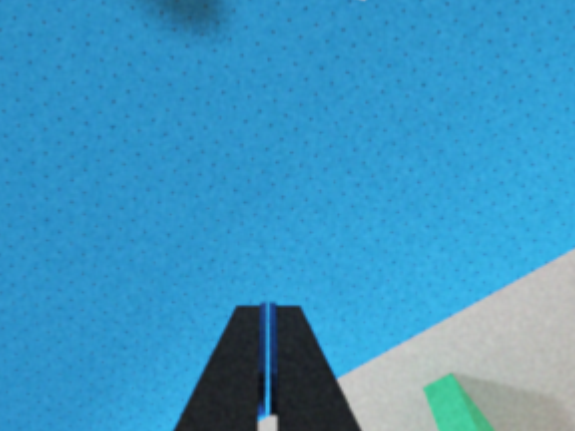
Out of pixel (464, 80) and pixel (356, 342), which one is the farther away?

It would be pixel (356, 342).

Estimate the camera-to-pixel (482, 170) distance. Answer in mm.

Its depth is about 276 millimetres.

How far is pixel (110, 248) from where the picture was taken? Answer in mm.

Around 284 millimetres.

